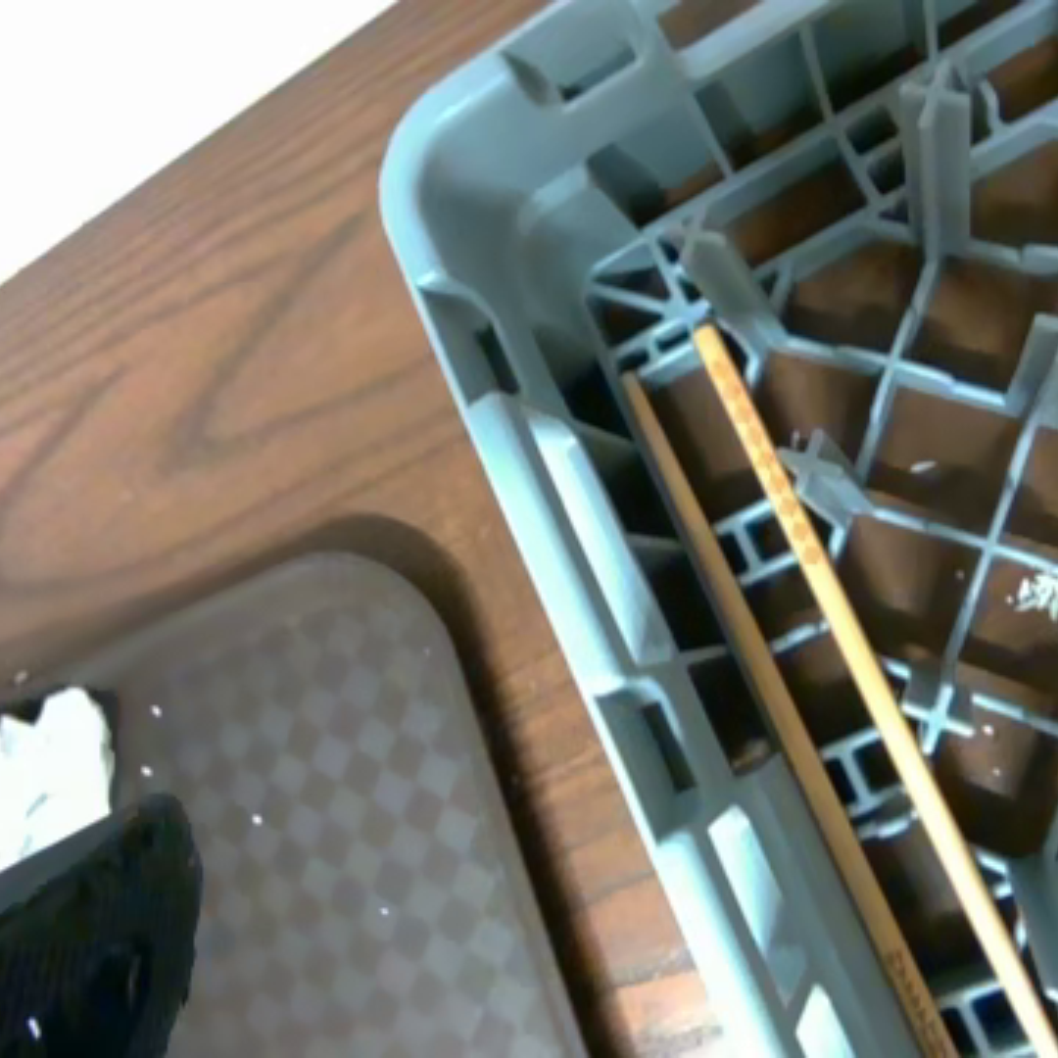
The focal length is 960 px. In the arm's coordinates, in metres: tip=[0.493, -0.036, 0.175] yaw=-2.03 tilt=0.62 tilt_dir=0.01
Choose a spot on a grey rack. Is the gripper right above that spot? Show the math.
Grey rack: at (583, 166)
Where the gripper would land: (844, 728)
Error right in the picture ≈ -0.057 m
Error up in the picture ≈ 0.142 m
Picture right, in the arm's axes = (cos(yaw), sin(yaw)) = (cos(-2.03), sin(-2.03)) = (-0.443, -0.896)
Picture up, in the arm's axes = (-sin(yaw), cos(yaw)) = (0.896, -0.443)
Move = error right × picture right + error up × picture up = -0.057 × (-0.443, -0.896) + 0.142 × (0.896, -0.443) = (0.152, -0.012) m
Goal = tip + move = (0.493, -0.036) + (0.152, -0.012) = (0.645, -0.048) m
Distance to move = √(0.152² + (-0.012)²) = 0.152 m
Lined up (within 0.02 m)? 0.152 ≥ 0.02, so no
